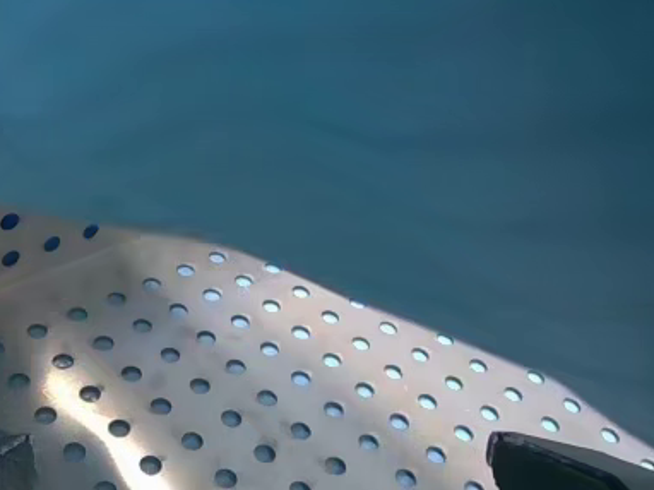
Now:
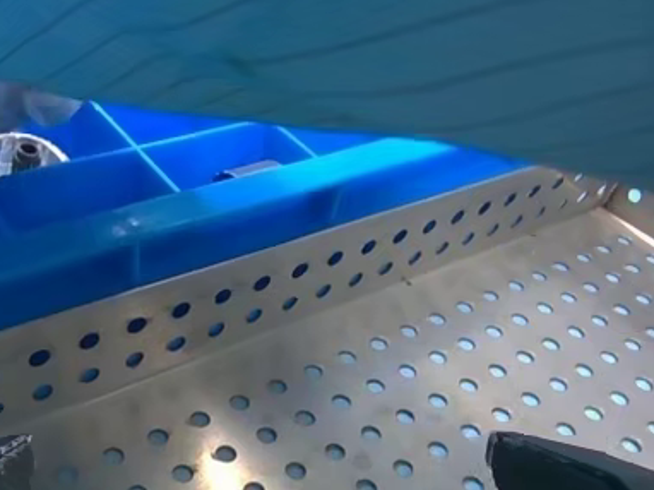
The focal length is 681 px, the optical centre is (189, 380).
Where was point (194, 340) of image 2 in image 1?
[28, 254]
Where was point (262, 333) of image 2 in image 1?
[98, 251]
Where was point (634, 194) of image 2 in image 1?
hidden
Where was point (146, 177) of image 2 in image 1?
out of view
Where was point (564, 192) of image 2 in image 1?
hidden
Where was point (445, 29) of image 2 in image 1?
on the gripper
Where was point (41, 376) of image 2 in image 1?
out of view
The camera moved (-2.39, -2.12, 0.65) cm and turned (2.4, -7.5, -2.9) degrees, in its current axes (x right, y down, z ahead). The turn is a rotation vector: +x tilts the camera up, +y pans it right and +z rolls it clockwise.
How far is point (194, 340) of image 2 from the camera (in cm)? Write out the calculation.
In image 1: (28, 254)
Lens distortion: small
Without the rotation = (28, 254) rotated by (-2.4, 7.5, 2.9) degrees = (126, 280)
Parallax in x = 126 - 194 = -68 px
Pixels from centre = 126 - 189 = -63 px
Depth = (focal length * move right - pixels from centre * move ahead) / parallax = (681 * (-2.39) - (-63) * 0.65) / (-68) = (-1627.59 - (-40.95)) / (-68) = -1586.64 / (-68) = 23.3 cm
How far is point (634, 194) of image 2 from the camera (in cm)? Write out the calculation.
In image 1: hidden, so can't triangulate
Depth by eye: about 33.1 cm
